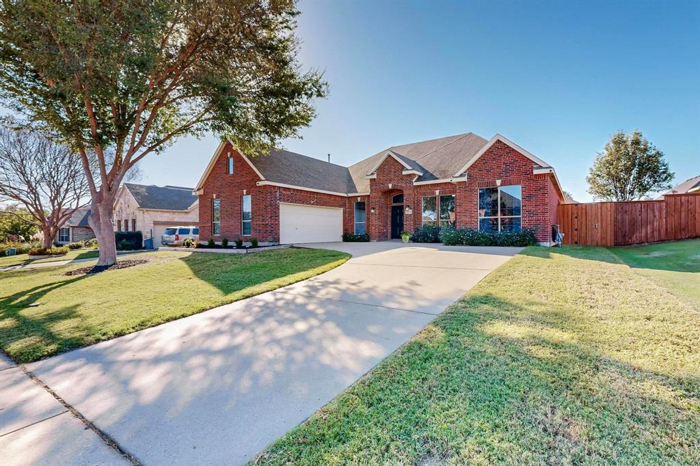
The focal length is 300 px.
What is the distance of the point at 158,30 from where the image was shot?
310 inches

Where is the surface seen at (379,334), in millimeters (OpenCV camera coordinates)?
(369, 1289, 3820)

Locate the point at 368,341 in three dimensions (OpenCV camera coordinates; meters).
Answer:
(0.22, 1.31, 3.61)

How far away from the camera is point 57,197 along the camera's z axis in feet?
74.2

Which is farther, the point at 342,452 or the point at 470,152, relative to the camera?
the point at 470,152

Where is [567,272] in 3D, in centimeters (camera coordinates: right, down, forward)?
(497, 91, 687)

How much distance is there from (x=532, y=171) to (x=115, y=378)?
581 inches

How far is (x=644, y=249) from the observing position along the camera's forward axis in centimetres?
1275

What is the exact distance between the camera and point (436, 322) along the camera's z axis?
13.3 feet

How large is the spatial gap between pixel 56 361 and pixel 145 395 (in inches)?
67.5

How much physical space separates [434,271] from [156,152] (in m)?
12.8

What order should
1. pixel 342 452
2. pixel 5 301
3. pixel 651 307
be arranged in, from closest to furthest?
pixel 342 452
pixel 651 307
pixel 5 301

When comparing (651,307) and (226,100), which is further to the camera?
(226,100)

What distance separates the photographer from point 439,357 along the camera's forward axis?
308cm

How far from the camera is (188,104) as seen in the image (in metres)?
12.2

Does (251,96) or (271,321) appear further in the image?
(251,96)

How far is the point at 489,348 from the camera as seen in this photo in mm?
3221

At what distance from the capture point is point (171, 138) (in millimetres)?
13102

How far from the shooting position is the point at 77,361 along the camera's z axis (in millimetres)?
3381

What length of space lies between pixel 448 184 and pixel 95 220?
593 inches

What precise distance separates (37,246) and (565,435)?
27.6 meters

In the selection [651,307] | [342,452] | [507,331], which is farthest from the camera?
[651,307]

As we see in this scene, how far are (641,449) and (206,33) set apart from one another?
1258cm
